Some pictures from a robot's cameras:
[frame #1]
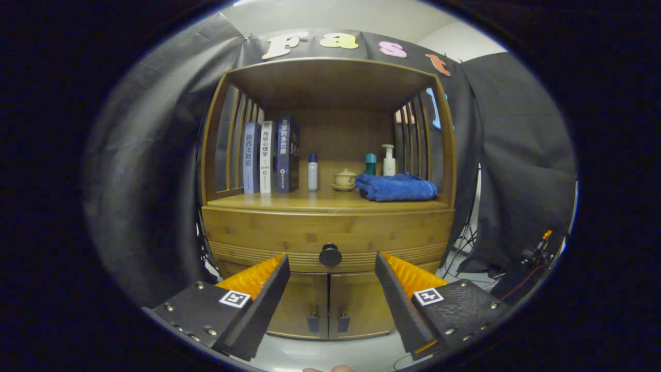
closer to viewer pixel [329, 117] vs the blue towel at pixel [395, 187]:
the blue towel at pixel [395, 187]
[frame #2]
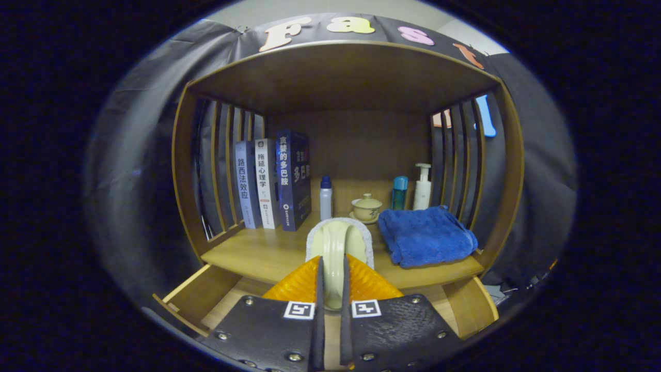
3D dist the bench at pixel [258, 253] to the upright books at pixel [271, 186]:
0.177 m
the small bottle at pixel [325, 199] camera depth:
0.425 m
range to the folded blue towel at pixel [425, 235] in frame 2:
0.250 m
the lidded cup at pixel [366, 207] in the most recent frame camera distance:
0.401 m
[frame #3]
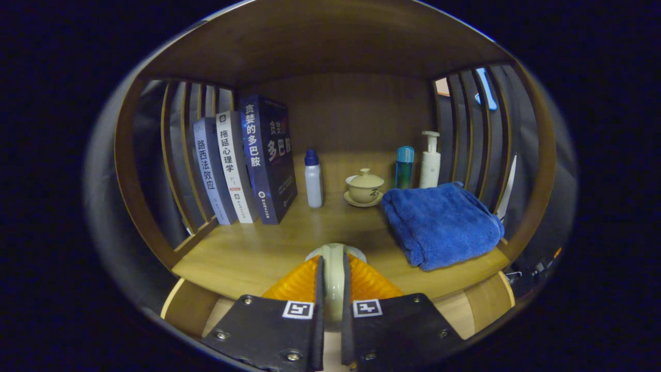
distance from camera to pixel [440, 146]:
0.349 m
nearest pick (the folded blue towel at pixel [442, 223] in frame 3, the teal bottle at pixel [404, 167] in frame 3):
the folded blue towel
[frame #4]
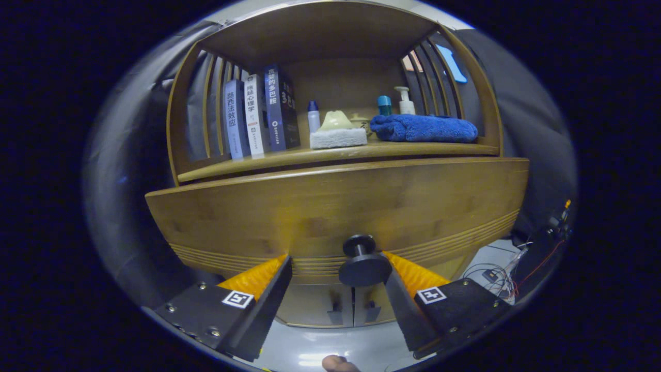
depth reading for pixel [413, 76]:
0.375 m
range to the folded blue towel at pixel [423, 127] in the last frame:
0.205 m
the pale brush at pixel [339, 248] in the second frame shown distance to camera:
0.142 m
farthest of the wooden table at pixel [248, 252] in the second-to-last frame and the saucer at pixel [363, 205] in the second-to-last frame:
the saucer
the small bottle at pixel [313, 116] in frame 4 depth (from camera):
0.384 m
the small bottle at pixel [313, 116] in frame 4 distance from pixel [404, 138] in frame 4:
0.257 m
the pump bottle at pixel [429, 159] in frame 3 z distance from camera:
0.323 m
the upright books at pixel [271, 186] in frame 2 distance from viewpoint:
0.372 m
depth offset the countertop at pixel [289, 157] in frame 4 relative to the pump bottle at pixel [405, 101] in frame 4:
-0.202 m
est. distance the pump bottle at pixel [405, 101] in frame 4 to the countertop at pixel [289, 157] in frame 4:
0.406 m
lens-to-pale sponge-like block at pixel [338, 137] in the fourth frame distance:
0.183 m
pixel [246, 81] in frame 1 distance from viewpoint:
0.325 m
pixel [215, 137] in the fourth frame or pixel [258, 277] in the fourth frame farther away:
pixel [215, 137] in the fourth frame
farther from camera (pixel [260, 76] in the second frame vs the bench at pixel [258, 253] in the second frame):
the bench at pixel [258, 253] in the second frame
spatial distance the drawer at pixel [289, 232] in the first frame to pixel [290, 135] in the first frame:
0.341 m
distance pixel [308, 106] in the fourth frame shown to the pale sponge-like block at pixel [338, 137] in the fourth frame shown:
0.285 m
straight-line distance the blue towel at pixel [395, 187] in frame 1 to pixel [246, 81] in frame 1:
0.512 m
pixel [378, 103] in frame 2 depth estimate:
0.387 m
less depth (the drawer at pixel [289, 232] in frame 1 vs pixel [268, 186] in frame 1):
the drawer at pixel [289, 232] in frame 1
